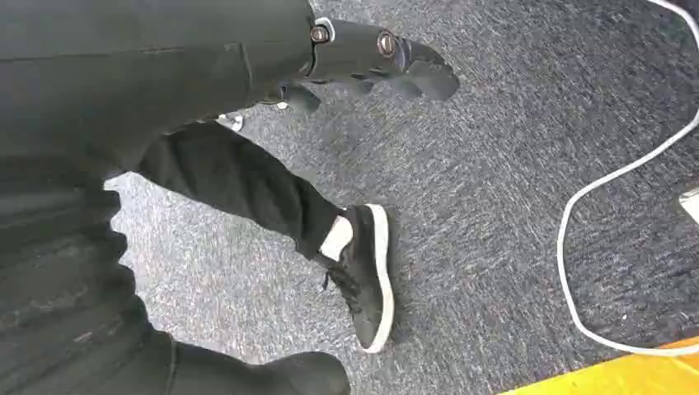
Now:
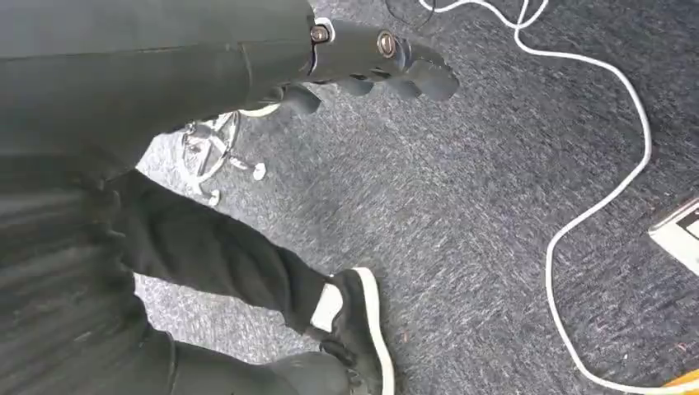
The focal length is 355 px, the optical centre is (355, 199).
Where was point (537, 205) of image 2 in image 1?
[565, 159]
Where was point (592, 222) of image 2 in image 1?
[620, 183]
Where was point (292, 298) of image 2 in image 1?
[304, 226]
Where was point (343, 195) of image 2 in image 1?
[365, 131]
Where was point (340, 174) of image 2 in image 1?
[365, 109]
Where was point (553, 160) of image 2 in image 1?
[591, 113]
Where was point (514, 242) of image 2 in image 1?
[533, 195]
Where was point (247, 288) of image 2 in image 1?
[263, 213]
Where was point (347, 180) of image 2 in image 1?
[370, 116]
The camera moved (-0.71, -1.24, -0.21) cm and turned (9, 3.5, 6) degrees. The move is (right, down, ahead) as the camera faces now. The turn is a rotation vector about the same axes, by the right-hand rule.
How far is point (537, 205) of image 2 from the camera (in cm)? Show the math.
Match in image 1: (565, 159)
Lens distortion: small
Without the rotation = (565, 159) rotated by (-9, -3.5, -6) degrees = (533, 196)
Parallax in y = 196 - 205 = -9 px, too small to triangulate
Depth ~ 46.4 cm
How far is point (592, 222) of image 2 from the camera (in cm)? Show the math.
Match in image 1: (620, 183)
Lens distortion: small
Without the rotation = (620, 183) rotated by (-9, -3.5, -6) degrees = (587, 213)
Parallax in y = 213 - 222 = -9 px, too small to triangulate
Depth ~ 42.4 cm
